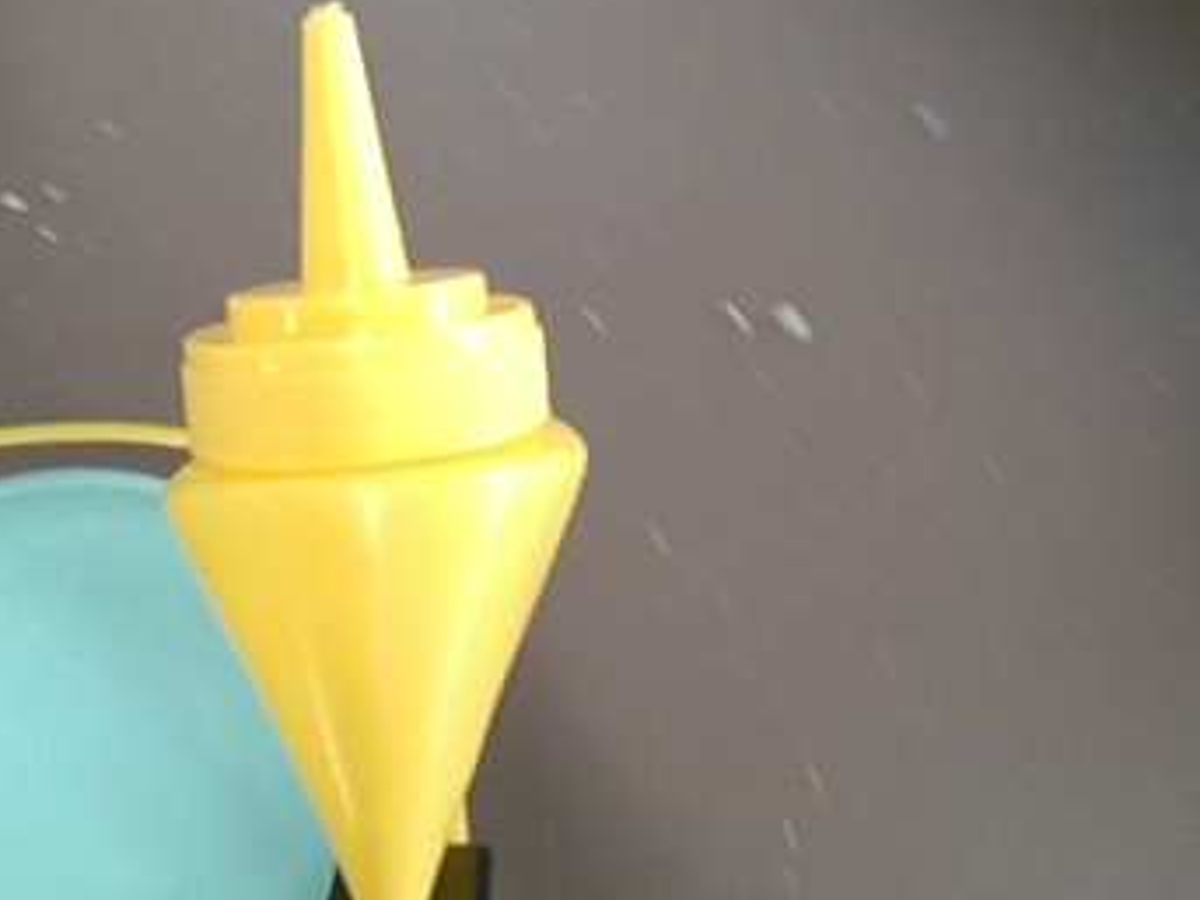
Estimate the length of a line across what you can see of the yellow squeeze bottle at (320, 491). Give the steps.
Actual span ≈ 4.0 cm
Edges: (189, 449), (552, 567)
Apparent span = √((552 - 189)² + (567 - 449)²) = 382 px
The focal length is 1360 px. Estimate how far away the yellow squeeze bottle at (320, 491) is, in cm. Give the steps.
Distance from the camera = focal length × actual span / apparent span = 1360 × 4.0 / 382 = 14.2 cm
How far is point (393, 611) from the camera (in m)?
0.135
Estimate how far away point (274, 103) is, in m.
0.423
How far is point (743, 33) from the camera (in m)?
0.427
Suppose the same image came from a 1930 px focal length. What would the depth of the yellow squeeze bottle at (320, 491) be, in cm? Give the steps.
Distance from the camera = focal length × actual span / apparent span = 1930 × 4.0 / 382 = 20.2 cm
